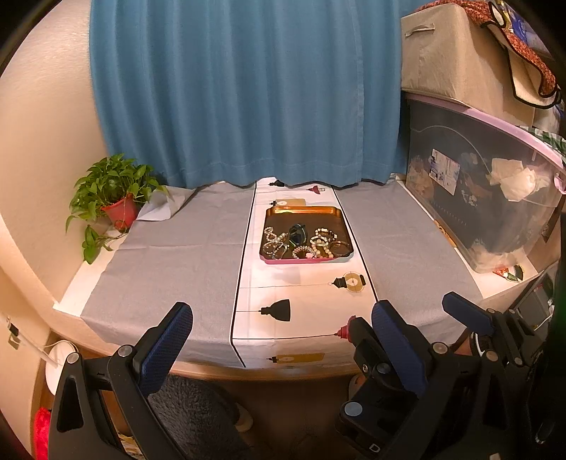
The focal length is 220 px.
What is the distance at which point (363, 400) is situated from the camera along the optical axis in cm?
6.5

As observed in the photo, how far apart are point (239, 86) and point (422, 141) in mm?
715

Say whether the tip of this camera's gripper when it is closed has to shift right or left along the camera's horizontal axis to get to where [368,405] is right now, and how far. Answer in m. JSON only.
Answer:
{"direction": "right", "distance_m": 0.034}

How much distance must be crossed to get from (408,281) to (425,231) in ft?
0.817

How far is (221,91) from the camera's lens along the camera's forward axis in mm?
648

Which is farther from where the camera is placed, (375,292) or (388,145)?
(388,145)

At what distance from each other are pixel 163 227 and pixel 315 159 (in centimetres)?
64.0

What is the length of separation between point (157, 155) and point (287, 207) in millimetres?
591

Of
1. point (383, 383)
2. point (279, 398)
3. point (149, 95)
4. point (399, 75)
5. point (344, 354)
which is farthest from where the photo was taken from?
point (279, 398)

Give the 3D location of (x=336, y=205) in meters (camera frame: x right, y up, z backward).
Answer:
(0.201, 0.128, -0.770)

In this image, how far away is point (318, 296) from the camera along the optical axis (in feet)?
1.565

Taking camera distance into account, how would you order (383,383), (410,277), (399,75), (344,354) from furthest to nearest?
1. (399,75)
2. (410,277)
3. (344,354)
4. (383,383)

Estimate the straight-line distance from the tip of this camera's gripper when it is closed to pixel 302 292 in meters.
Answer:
0.370

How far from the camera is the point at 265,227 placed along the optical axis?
67.6 cm

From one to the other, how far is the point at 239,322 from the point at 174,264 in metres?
0.286

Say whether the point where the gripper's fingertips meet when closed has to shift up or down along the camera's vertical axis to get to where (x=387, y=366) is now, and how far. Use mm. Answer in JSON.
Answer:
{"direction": "down", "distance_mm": 23}

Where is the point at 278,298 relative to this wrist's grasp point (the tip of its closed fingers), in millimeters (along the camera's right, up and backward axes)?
(-5, -98, -349)

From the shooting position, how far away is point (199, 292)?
49.9 centimetres

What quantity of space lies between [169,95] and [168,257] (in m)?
0.620

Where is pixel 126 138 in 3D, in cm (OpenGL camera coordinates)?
(-66.1, 43.3, -67.9)

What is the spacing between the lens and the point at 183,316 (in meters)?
0.105

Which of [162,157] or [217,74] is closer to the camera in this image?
[217,74]

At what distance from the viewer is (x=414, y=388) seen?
2.24 inches

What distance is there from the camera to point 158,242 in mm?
664

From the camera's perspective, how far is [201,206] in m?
0.824

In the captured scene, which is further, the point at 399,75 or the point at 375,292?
the point at 399,75

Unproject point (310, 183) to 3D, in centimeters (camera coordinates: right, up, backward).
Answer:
(12.4, 24.4, -91.5)
